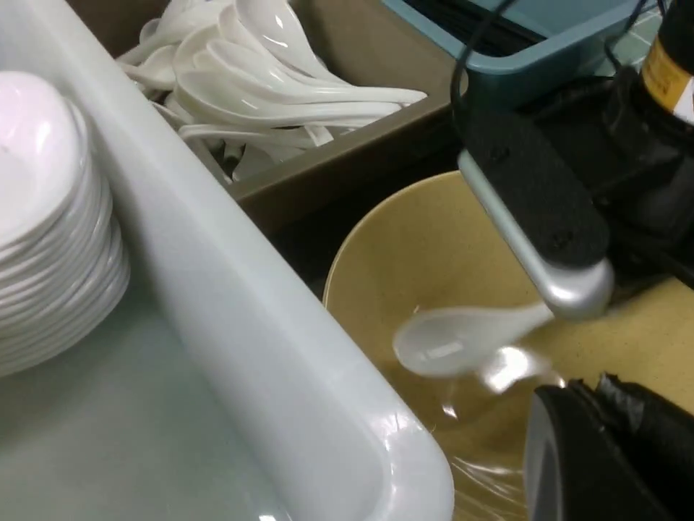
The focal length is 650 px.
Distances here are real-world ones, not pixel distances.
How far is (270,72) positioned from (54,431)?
28.1 cm

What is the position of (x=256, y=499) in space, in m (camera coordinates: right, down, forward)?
(-0.049, 0.128, 0.350)

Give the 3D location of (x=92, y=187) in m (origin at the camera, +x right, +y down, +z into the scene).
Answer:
(-0.135, -0.039, 0.347)

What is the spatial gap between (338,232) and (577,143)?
23.1 centimetres

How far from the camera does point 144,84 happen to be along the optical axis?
51.2 centimetres

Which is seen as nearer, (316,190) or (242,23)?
(316,190)

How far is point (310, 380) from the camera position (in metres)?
0.25

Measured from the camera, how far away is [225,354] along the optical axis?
33.2cm

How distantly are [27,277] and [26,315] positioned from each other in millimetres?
24

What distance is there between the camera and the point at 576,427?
9.8cm

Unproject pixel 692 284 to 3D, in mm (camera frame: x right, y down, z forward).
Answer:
(138, 10, 263)

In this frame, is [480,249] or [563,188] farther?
[480,249]

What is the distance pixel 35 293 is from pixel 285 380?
0.14m

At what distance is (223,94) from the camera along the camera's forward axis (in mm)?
466

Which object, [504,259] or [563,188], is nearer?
[563,188]

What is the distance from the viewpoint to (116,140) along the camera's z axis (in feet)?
1.10

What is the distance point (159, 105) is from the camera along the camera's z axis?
50.1cm

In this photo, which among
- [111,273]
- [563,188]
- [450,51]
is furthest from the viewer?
[450,51]

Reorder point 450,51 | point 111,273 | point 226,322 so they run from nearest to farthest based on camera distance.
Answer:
point 226,322 → point 111,273 → point 450,51

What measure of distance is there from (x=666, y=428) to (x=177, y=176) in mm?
247

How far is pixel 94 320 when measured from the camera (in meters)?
0.37

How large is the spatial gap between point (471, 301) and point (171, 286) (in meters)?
0.18

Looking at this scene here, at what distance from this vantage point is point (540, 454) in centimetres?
10.9
